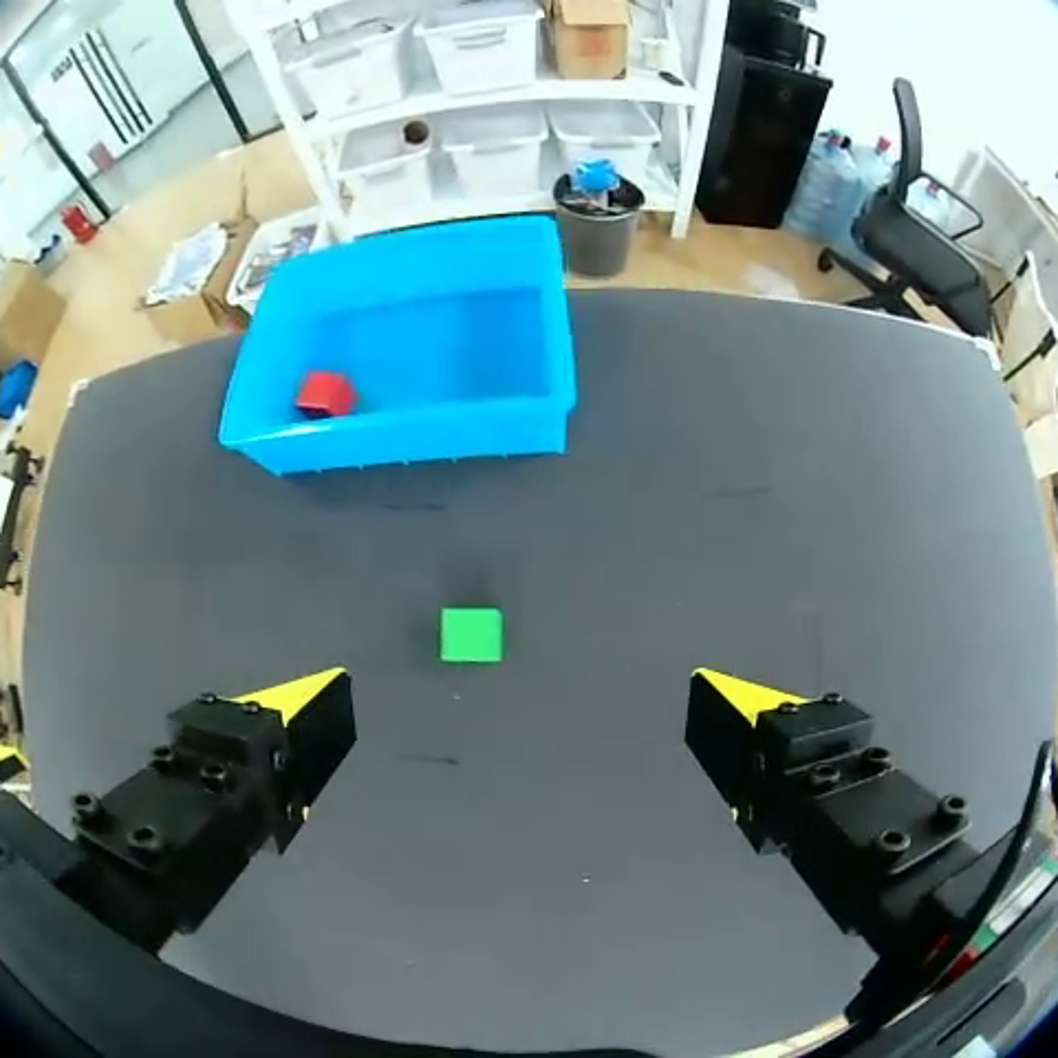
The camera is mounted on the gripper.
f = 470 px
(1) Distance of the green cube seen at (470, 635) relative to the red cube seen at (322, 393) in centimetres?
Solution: Somewhere around 19.4 cm.
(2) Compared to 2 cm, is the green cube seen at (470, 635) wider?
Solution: yes
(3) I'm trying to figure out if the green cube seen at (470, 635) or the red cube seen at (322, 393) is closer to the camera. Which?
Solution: Looks like the green cube.
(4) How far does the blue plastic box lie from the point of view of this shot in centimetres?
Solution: I'd estimate 26.5 cm.
